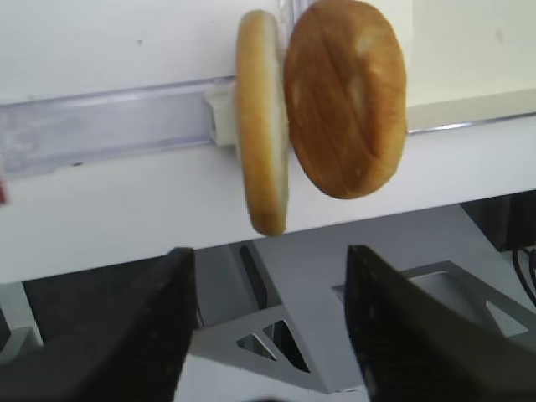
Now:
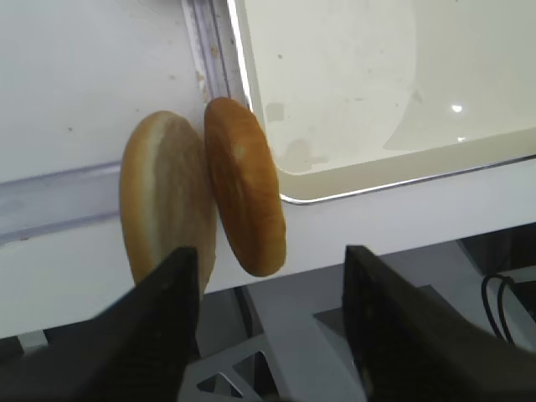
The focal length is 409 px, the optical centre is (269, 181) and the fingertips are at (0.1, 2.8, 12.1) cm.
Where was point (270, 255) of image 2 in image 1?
[385, 162]
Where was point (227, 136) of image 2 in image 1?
[348, 29]
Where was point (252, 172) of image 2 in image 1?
[381, 64]
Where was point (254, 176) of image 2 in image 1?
[384, 69]
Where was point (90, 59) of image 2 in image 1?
out of view
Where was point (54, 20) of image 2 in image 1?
out of view
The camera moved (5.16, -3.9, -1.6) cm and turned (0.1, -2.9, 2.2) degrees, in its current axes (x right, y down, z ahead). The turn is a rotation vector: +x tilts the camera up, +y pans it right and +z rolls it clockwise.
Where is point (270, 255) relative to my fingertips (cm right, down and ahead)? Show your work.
Same point in image 1: (385, 162)
Lens distortion: small
Corrected for the turn = (385, 162) rotated by (-0.1, 2.9, -2.2) degrees = (407, 158)
Shift in x = 407 - 270 = 137 px
Pixels from centre = 407 - 269 = 138 px
Depth = (focal length * move right - pixels from centre * move ahead) / shift = (409 * 5.16 - 138 * (-1.6)) / 137 = (2110.44 - (-220.8)) / 137 = 2331.24 / 137 = 17.0 cm
Right of the camera = (x - centre x) * depth / focal length = (270 - 269) * 17.0 / 409 = 0.0 cm
Down from the camera = (y - centre y) * depth / focal length = (255 - 181) * 17.0 / 409 = 3.1 cm
From the fingertips = (right, down, depth) - fingertips = (0.0, 3.1, 17.0) - (0.1, 2.8, 12.1) = (-0.1, 0.3, 4.9) cm
Between the fingers? no
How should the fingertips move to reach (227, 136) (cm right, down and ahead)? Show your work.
Same point in image 1: (348, 29)
Lens distortion: small
Corrected for the turn = (348, 29) rotated by (-0.1, 2.9, -2.2) degrees = (364, 25)
Shift in x = 364 - 227 = 137 px
Pixels from centre = 364 - 269 = 95 px
Depth = (focal length * move right - pixels from centre * move ahead) / shift = (409 * 5.16 - 95 * (-1.6)) / 137 = (2110.44 - (-152)) / 137 = 2262.44 / 137 = 16.5 cm
Right of the camera = (x - centre x) * depth / focal length = (227 - 269) * 16.5 / 409 = -1.7 cm
Down from the camera = (y - centre y) * depth / focal length = (136 - 181) * 16.5 / 409 = -1.8 cm
From the fingertips = (right, down, depth) - fingertips = (-1.7, -1.8, 16.5) - (0.1, 2.8, 12.1) = (-1.8, -4.6, 4.4) cm
Between the fingers? no
